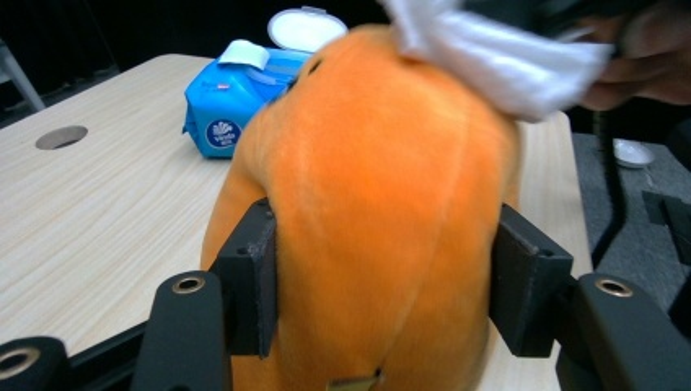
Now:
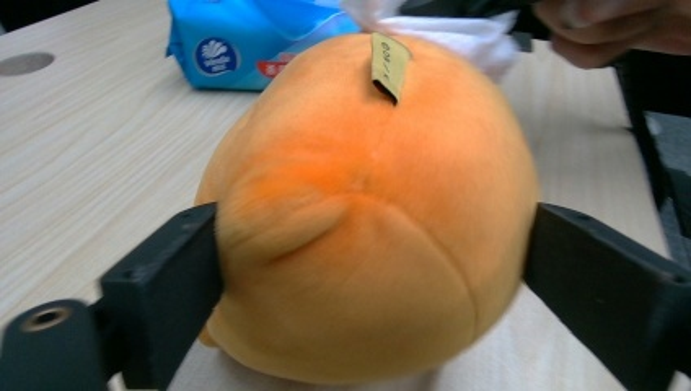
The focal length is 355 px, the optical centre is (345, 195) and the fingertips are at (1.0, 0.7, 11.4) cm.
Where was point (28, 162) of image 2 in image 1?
[70, 228]
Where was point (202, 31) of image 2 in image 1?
[213, 115]
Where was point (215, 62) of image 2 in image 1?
[223, 138]
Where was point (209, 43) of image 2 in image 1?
[218, 123]
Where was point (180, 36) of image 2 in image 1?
[194, 118]
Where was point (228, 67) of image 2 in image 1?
[234, 141]
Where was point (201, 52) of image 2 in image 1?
[211, 131]
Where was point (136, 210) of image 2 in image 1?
[159, 271]
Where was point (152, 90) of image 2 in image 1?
[169, 159]
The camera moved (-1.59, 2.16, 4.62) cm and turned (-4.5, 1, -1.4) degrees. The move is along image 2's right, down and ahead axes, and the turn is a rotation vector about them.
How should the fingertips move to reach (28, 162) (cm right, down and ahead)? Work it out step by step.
In image 1: (70, 228)
Lens distortion: small
With the camera's turn undone = (70, 228) rotated by (4.5, -1, 1.4) degrees = (61, 193)
Shift in x = 61 − 28 = 33 px
Pixels from centre = 61 − 345 = -284 px
Depth = (focal length × move right − pixels from centre × move ahead) ÷ shift = (355 × (-1.59) − (-284) × 4.62) ÷ 33 = (-564.45 − (-1312.08)) ÷ 33 = 747.63 ÷ 33 = 22.7 cm
Right of the camera ≈ -20.5 cm
Down from the camera ≈ -2.2 cm
Offset = (right, down, depth) − fingertips = (-20.5, -2.2, 22.7) − (1.0, 0.7, 11.4) = (-21.5, -2.9, 11.3) cm
Between the fingers? no
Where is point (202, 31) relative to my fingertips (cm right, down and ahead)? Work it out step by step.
In image 1: (213, 115)
Lens distortion: small
With the camera's turn undone = (213, 115) rotated by (4.5, -1, 1.4) degrees = (205, 81)
Shift in y = 81 − 31 = 50 px
Pixels from centre = 81 − 195 = -114 px
Depth = (focal length × move down − pixels from centre × move ahead) ÷ shift = (355 × 2.16 − (-114) × 4.62) ÷ 50 = (766.8 − (-526.68)) ÷ 50 = 1293.48 ÷ 50 = 25.9 cm
Right of the camera = (x − centre x) × depth ÷ focal length = (202 − 345) × 25.9 ÷ 355 = -10.4 cm
Down from the camera = (y − centre y) × depth ÷ focal length = (31 − 195) × 25.9 ÷ 355 = -12.0 cm
Offset = (right, down, depth) − fingertips = (-10.4, -12.0, 25.9) − (1.0, 0.7, 11.4) = (-11.4, -12.7, 14.5) cm
Between the fingers? no
